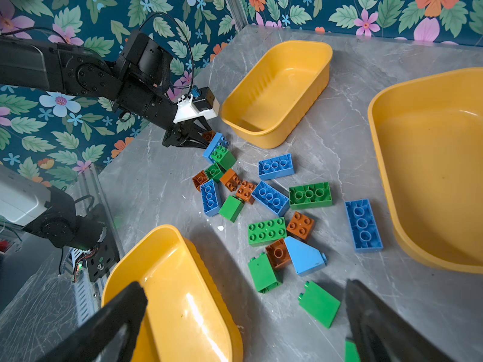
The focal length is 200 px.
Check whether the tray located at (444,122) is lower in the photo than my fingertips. No.
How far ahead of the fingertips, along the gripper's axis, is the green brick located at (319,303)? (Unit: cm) Only counting the approach direction, the green brick located at (319,303) is forward of the fingertip plane by 8.9 centimeters.
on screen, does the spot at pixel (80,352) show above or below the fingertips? In the shot, the spot at pixel (80,352) is below the fingertips.
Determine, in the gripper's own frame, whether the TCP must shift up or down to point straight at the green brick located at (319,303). To aim directly at the green brick located at (319,303), the end effector must shift, in its own frame, down.
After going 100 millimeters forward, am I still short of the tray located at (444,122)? Yes
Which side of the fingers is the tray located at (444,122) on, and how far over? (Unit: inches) Measured sideways from the fingers, the position of the tray located at (444,122) is 12.4 inches right.
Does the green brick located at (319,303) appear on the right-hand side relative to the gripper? Yes
